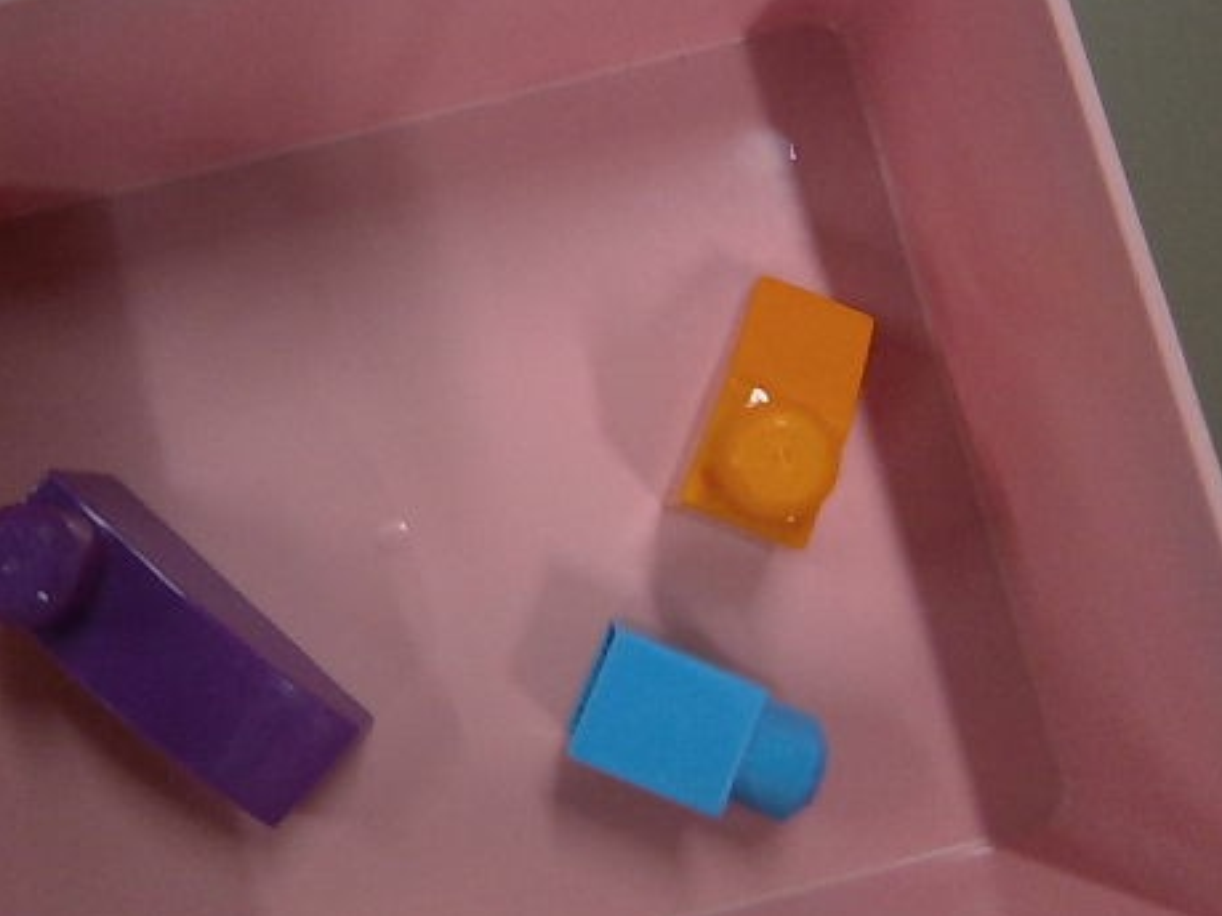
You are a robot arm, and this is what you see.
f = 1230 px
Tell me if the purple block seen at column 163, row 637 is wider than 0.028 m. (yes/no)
Yes
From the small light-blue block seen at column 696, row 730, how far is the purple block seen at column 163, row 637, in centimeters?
12
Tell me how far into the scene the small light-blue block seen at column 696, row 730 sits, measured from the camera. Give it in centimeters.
28
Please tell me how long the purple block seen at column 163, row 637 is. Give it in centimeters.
10
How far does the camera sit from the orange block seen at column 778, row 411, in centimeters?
27
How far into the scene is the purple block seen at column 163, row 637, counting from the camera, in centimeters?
28
